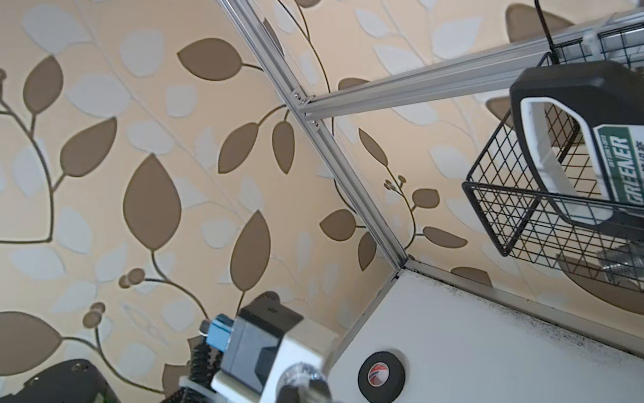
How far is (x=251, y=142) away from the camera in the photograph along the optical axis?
684mm

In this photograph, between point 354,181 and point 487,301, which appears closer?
point 487,301

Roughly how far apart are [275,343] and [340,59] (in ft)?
1.541

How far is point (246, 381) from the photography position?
0.580ft

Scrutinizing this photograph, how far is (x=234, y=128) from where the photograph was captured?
66.4 centimetres

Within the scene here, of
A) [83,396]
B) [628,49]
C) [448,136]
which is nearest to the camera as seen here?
[83,396]

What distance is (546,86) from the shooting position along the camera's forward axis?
0.706 ft

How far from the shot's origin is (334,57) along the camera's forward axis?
56.1 centimetres

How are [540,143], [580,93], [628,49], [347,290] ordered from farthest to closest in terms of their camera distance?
[347,290], [628,49], [540,143], [580,93]

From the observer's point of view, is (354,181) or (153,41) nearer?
(153,41)

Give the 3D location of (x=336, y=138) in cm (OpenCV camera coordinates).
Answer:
(2.8, -11.9, 72.4)

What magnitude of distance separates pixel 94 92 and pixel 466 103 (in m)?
0.552

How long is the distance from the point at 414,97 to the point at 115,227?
51.1 cm

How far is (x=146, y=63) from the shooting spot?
1.894 feet

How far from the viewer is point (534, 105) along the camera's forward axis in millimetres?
233

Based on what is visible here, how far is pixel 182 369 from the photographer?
2.176 ft

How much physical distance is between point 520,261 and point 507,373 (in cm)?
16.2

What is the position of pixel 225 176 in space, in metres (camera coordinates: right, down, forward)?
(-0.185, -0.044, 0.665)

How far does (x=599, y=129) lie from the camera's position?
0.210 meters

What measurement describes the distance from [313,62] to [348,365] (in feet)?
1.838

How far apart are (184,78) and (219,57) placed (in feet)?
0.248

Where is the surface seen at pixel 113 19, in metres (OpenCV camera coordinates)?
(-0.338, -0.274, 0.547)

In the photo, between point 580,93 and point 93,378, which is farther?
point 580,93
